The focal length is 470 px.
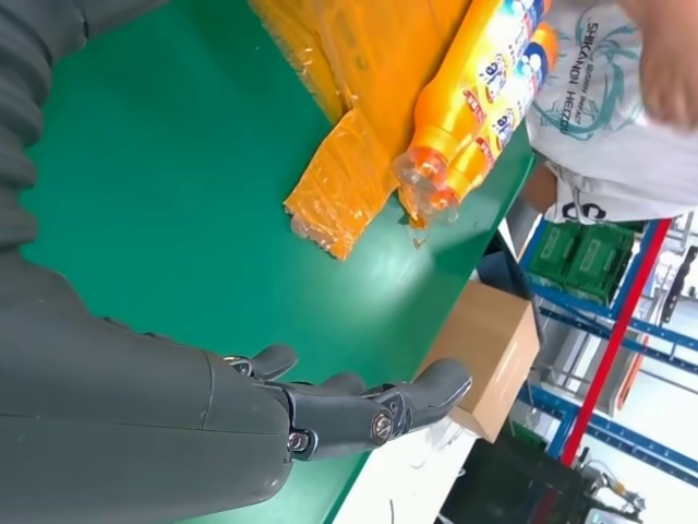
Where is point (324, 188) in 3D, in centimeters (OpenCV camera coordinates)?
(-2.4, -7.3, 46.6)

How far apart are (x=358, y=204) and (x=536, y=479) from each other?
1.744 m

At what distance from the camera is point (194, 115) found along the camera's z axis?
350mm

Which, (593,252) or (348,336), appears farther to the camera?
(593,252)

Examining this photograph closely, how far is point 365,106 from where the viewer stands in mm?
472

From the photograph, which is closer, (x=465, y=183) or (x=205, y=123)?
(x=205, y=123)

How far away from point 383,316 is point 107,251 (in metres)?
0.379

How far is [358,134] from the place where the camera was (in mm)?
477

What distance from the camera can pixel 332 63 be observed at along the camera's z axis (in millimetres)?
426

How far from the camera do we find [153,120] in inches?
12.94

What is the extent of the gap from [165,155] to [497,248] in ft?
2.078

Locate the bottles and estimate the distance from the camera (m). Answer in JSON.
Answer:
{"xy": [472, 92], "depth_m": 0.498}

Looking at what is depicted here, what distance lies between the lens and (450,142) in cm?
50.5

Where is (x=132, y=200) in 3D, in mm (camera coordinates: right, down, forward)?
(-154, -44, 335)

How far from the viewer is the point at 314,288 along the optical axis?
0.512 m

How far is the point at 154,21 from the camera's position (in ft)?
1.016

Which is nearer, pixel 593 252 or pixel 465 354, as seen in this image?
pixel 465 354

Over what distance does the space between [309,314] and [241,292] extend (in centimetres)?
10.4
